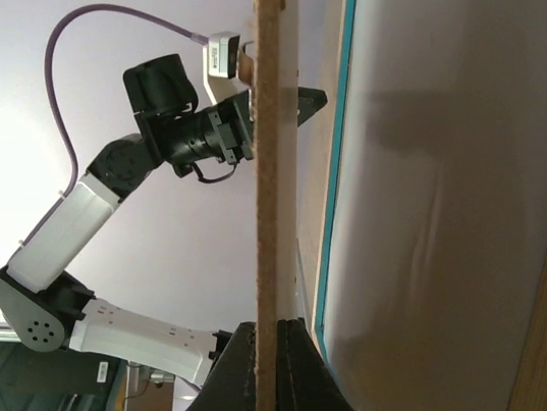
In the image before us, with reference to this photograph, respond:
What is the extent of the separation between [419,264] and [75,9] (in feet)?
2.161

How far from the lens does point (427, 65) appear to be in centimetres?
23.5

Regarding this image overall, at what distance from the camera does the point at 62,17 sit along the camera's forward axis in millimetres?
629

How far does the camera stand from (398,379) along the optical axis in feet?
0.821

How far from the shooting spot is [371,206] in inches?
12.99

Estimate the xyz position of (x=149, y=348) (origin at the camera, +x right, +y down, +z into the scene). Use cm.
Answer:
(-17.5, 20.0, 55.7)

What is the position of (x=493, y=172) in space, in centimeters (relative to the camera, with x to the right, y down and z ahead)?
(9.3, -1.4, 16.8)

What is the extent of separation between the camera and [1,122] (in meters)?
0.697

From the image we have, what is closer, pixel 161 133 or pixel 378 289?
pixel 378 289

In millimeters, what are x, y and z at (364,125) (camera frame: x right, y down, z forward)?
(82, -72, 364)

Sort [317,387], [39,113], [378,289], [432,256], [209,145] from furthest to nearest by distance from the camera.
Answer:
[39,113]
[209,145]
[378,289]
[432,256]
[317,387]

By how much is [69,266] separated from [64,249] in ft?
1.325

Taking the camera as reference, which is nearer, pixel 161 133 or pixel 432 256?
pixel 432 256

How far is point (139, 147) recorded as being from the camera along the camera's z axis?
18.12 inches

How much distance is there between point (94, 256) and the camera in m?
0.842

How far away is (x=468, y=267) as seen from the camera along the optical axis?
0.592 feet

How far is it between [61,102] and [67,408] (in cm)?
375.7

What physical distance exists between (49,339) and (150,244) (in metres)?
0.337

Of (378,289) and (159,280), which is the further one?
(159,280)

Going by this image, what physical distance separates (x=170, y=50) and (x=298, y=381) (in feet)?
2.251

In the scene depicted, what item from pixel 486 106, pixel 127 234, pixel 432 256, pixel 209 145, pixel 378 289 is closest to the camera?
pixel 486 106

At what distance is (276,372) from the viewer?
70mm

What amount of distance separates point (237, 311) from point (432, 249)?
0.782m
